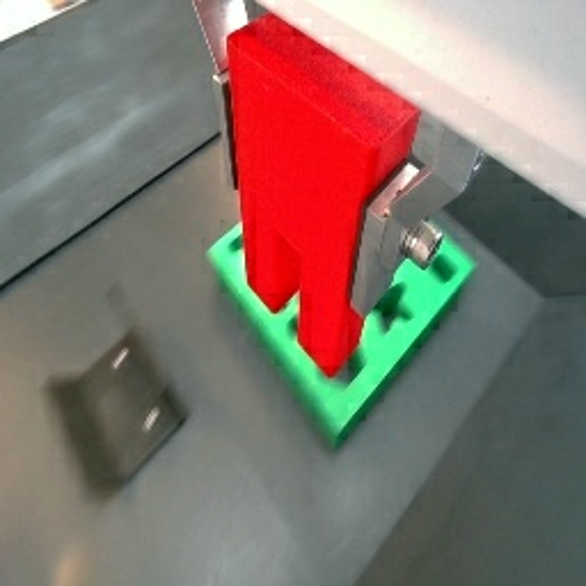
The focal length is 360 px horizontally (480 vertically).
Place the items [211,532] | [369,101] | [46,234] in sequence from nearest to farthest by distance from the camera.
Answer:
[369,101]
[211,532]
[46,234]

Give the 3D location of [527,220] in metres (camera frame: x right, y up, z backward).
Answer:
(0.300, 0.067, -0.440)

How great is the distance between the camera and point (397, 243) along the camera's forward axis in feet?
0.358

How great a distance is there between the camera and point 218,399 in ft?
1.370

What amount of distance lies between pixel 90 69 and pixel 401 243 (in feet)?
1.898

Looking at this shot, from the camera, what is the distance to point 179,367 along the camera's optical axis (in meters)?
0.436

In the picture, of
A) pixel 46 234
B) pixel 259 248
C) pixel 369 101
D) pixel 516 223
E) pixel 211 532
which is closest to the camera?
pixel 369 101

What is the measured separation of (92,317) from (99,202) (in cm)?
14.5

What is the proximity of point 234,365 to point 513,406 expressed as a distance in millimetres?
309

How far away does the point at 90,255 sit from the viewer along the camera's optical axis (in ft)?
1.687

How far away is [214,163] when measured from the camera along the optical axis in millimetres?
585

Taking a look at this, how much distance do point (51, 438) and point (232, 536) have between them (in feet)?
0.746

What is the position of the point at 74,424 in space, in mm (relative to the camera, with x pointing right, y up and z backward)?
(-228, -107, -381)

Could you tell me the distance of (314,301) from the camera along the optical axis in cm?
15.1

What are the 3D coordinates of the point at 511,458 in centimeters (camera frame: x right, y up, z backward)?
(20.9, -11.6, -32.8)

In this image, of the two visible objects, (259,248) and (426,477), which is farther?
(426,477)

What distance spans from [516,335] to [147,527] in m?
0.456

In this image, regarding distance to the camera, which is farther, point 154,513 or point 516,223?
point 516,223

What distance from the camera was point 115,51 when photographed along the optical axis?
540 millimetres

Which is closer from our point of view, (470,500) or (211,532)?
(470,500)

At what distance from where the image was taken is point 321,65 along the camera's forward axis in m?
0.109

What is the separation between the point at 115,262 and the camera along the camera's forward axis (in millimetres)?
508

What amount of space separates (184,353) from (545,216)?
0.455 metres
